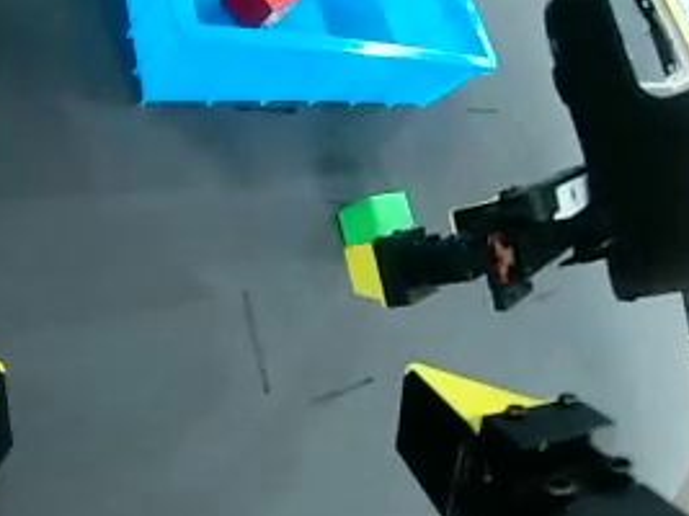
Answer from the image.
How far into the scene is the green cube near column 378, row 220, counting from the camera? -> 290 mm
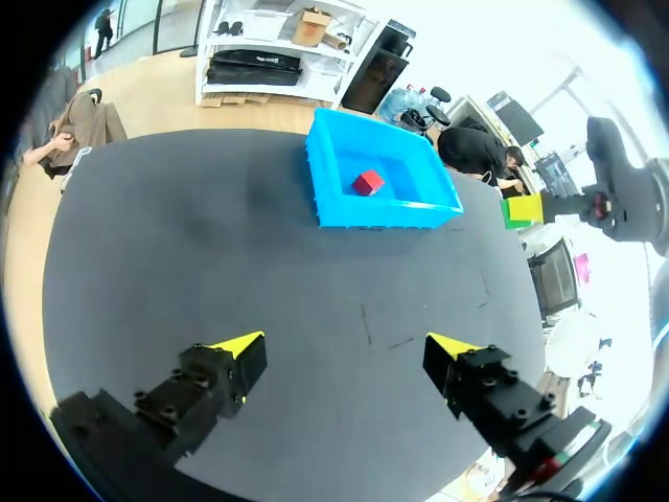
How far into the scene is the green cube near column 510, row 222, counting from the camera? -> 165 mm
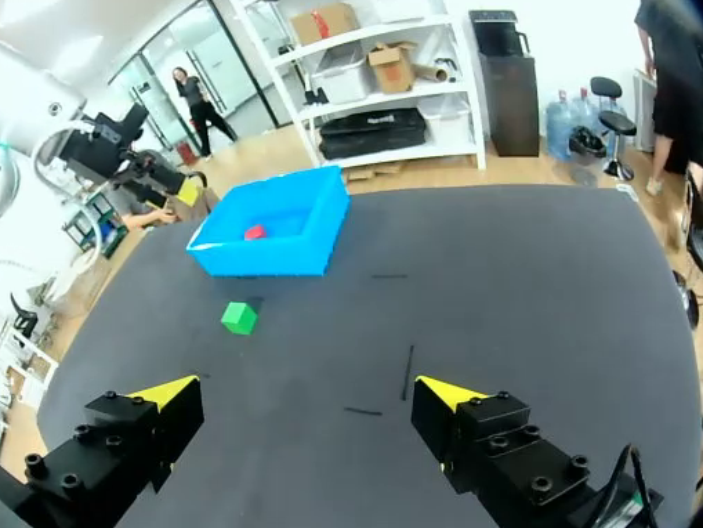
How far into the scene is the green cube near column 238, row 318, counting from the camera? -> 338 mm
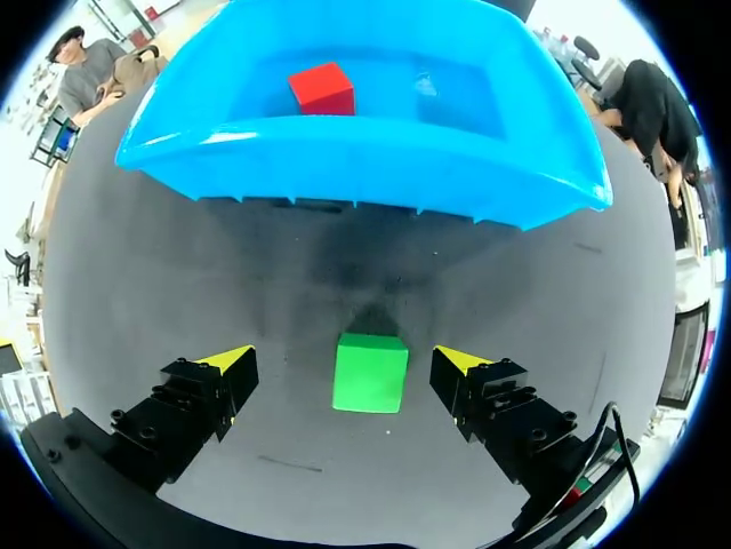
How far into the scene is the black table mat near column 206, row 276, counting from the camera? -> 129 mm
